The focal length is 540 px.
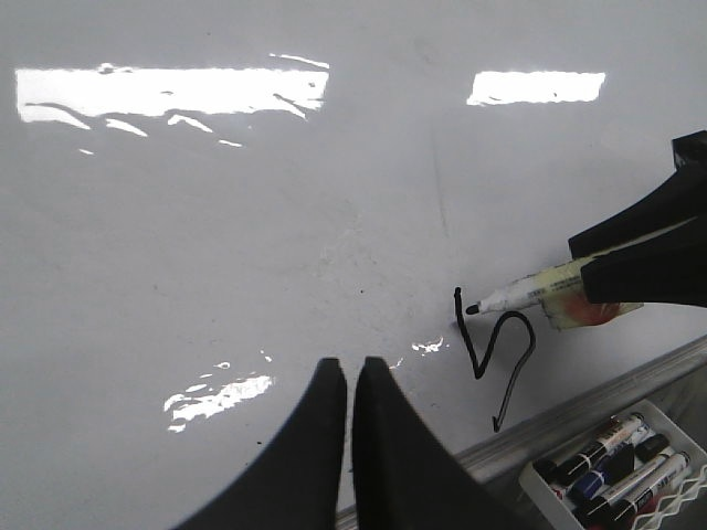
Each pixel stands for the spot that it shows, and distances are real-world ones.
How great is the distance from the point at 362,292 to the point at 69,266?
135 millimetres

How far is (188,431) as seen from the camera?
226 millimetres

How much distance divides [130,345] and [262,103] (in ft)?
0.431

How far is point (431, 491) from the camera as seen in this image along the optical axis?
0.068 metres

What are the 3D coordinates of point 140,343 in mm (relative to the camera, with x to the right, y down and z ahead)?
(-87, 41, 224)

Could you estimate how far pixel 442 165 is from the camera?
0.331 m

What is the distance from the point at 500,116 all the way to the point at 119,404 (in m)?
0.285

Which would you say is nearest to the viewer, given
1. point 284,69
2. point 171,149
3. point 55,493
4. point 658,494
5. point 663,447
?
point 55,493

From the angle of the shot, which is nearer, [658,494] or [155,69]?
[155,69]

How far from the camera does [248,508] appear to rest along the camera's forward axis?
0.064 metres

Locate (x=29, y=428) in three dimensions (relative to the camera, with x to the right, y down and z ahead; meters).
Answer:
(-0.118, 0.067, 0.199)

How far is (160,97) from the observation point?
0.248m

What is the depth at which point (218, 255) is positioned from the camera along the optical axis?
0.248 m

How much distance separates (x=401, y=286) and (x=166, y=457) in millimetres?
141

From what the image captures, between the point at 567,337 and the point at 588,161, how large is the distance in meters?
0.136

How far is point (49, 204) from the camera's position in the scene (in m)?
0.217

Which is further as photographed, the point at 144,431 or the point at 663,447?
the point at 663,447

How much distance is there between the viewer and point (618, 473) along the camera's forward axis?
518 mm

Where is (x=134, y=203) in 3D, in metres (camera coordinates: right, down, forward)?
(-0.094, -0.017, 0.233)

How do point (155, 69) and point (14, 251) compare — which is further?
point (155, 69)

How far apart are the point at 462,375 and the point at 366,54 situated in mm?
192

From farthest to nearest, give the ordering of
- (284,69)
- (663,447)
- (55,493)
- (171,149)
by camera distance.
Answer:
1. (663,447)
2. (284,69)
3. (171,149)
4. (55,493)

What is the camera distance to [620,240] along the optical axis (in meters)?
0.273
